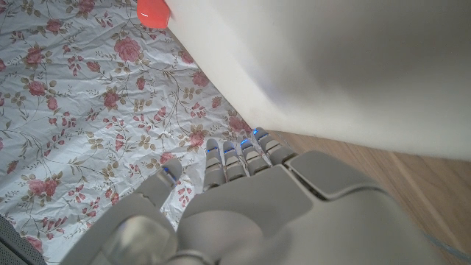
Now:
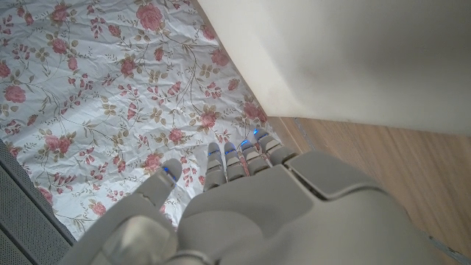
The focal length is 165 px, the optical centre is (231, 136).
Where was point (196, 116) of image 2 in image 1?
[185, 137]
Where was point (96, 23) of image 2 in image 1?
[73, 61]
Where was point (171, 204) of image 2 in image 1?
hidden
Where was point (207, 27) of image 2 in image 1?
[184, 53]
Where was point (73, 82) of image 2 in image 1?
[55, 122]
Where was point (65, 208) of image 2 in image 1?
[58, 253]
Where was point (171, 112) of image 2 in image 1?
[159, 137]
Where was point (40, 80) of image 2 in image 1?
[18, 125]
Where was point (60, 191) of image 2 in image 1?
[51, 236]
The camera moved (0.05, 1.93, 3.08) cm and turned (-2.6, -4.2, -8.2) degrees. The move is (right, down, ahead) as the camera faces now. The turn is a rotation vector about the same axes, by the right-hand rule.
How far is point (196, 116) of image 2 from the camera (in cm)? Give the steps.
Match in image 1: (185, 137)
Lens distortion: small
Corrected for the turn = (185, 137) rotated by (2.6, 4.2, 8.2) degrees = (199, 124)
Parallax in y = 124 − 116 = 8 px, too small to triangulate
Depth by eye ≈ 57.1 cm
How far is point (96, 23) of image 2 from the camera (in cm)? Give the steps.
Match in image 1: (73, 61)
Lens distortion: small, but non-square pixels can throw off triangulation
Depth by eye ≈ 56.4 cm
